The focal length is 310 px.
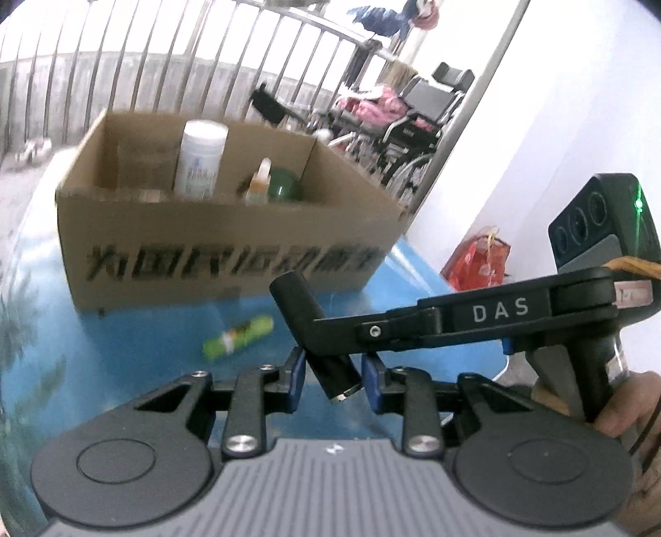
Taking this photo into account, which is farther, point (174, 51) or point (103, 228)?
point (174, 51)

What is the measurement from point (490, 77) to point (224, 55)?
1504 mm

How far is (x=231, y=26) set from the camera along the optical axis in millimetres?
1286

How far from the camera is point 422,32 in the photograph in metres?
1.770

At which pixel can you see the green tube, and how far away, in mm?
[238, 337], 240 mm

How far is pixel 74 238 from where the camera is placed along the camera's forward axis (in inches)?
6.10

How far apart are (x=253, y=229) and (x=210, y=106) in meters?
1.926

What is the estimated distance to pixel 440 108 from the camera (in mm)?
1544

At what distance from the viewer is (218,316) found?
0.266 metres

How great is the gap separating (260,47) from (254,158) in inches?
66.90

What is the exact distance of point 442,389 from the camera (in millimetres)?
94

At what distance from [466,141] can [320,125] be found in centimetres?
82.5

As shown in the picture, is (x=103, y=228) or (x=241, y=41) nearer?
(x=103, y=228)

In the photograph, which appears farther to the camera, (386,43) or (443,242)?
(386,43)

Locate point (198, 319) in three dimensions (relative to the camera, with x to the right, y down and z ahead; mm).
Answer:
(-118, 33, 254)

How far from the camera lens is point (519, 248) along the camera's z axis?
60.89 inches

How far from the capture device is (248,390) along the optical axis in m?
0.087

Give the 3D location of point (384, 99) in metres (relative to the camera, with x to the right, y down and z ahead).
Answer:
(0.265, -0.922, 1.343)
